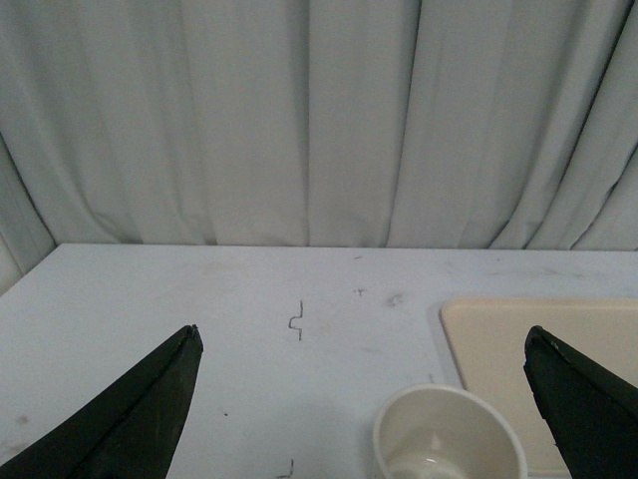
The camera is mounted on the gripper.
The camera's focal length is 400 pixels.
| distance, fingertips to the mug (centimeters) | 27.3 |
